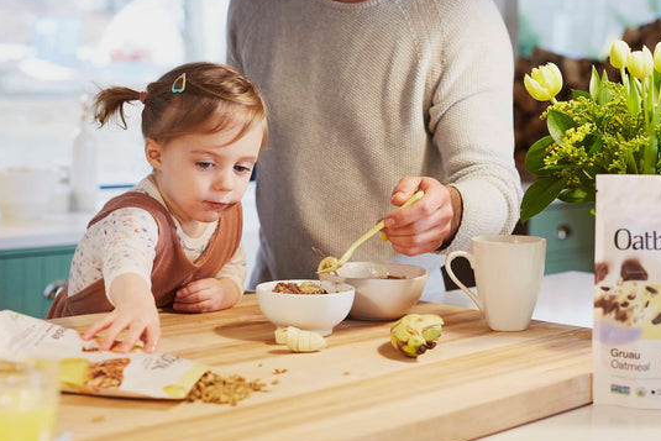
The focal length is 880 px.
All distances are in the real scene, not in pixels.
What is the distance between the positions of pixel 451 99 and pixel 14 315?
958mm

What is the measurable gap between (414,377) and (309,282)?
319 millimetres

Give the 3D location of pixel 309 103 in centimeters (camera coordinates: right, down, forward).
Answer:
(-5, -26, 192)

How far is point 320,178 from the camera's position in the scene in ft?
6.26

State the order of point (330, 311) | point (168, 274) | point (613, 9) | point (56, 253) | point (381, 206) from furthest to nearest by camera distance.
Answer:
point (613, 9) > point (56, 253) > point (381, 206) > point (168, 274) > point (330, 311)

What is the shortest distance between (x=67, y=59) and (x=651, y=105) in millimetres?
2575

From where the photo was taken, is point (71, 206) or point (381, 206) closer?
point (381, 206)

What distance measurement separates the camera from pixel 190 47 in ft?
11.6

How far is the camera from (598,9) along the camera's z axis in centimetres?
479

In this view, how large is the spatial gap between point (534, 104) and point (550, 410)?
9.38 feet

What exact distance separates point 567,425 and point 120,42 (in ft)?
9.00

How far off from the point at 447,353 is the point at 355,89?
83cm

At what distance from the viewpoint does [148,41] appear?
11.3 ft

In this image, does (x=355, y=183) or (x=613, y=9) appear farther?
(x=613, y=9)

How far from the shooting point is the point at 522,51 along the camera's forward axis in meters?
4.36

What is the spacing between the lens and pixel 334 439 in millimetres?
858

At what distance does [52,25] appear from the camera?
322cm

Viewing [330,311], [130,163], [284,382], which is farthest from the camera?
[130,163]

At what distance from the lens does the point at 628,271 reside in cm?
105

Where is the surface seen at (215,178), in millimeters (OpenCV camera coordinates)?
(-195, -71, 1483)

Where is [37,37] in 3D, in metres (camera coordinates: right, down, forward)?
(-1.07, -0.67, 3.20)

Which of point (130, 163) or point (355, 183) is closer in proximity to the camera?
point (355, 183)

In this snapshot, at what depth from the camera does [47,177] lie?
2.56 metres
